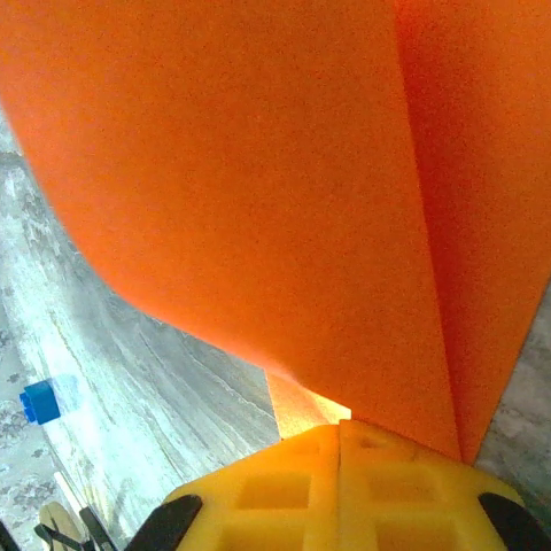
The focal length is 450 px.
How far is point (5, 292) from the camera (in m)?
0.52
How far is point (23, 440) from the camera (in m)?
0.61
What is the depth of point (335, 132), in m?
0.07
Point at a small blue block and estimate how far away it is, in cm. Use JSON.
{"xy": [39, 398], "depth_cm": 42.3}
